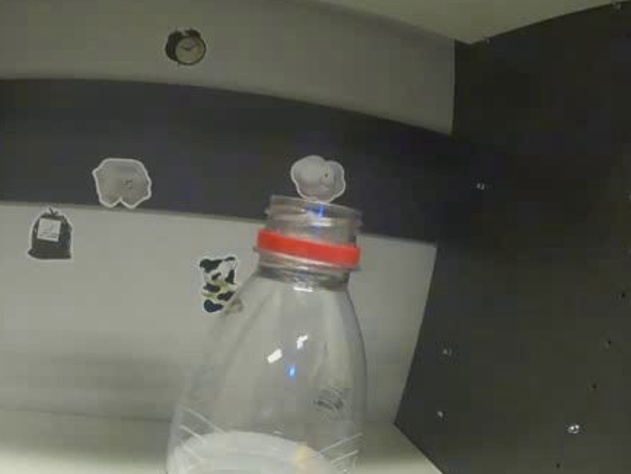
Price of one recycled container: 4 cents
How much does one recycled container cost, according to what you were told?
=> 4 cents
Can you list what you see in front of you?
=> I see a clear plastic bottle, several stickers on a grey and white surface, and a dark panel with small shiny spots on the right.
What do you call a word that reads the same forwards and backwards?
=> A palindrome
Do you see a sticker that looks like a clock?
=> Yes, there is a clock sticker near the top.
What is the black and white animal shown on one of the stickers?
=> It looks like a panda.
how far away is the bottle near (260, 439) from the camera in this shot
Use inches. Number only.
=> 4.5
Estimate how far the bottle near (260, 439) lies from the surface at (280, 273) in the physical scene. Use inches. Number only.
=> 2.0
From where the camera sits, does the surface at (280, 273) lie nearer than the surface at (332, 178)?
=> Yes
